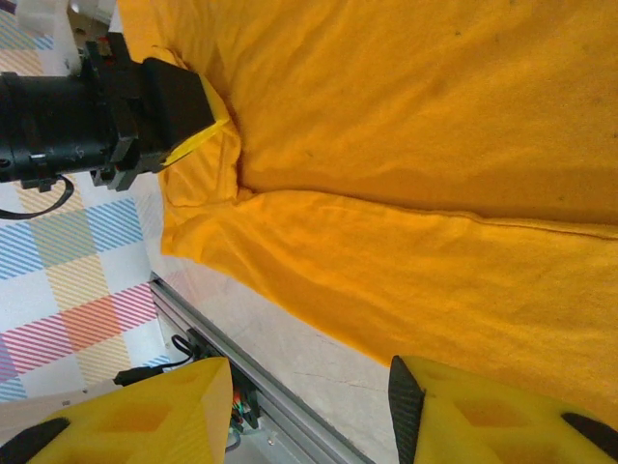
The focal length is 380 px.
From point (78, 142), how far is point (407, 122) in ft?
0.595

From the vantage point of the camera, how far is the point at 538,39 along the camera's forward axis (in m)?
0.133

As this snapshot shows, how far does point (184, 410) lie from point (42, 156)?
0.653 ft

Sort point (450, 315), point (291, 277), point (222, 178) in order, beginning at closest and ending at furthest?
1. point (450, 315)
2. point (291, 277)
3. point (222, 178)

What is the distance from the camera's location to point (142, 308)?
78.0 cm

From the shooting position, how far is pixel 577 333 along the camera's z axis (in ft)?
0.493

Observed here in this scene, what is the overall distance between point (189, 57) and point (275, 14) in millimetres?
142

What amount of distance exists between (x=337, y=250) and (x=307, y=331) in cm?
10.1

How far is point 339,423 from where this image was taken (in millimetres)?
326

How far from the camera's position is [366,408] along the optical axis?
0.941ft

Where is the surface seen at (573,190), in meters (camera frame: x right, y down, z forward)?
(0.097, -0.015, 0.136)

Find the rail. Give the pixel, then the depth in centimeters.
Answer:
(232, 343), 49.0 centimeters

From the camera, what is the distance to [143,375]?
475mm

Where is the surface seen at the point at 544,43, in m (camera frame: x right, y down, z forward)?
(0.084, -0.067, 0.132)

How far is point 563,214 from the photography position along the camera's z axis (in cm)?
14.1

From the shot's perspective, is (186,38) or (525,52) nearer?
(525,52)

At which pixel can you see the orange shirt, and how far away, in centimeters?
(406, 145), 18.8 centimeters

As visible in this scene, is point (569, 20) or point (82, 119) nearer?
point (569, 20)

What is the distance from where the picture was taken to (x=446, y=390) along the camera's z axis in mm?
71
